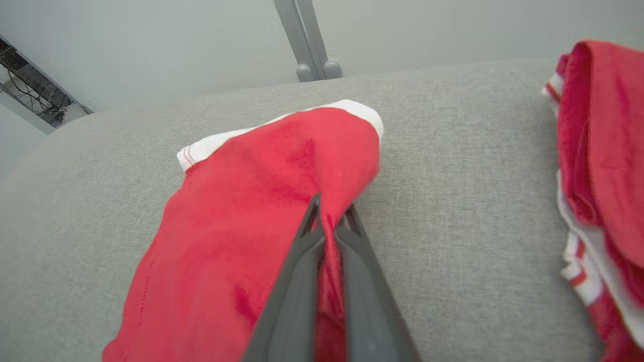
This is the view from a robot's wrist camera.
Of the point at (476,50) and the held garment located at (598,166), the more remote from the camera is the point at (476,50).
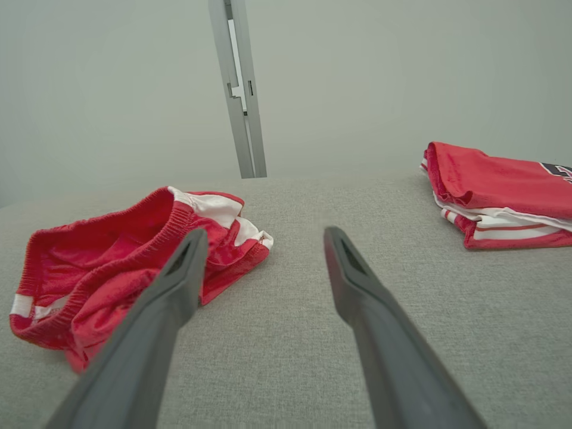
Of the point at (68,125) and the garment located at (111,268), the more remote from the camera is the point at (68,125).
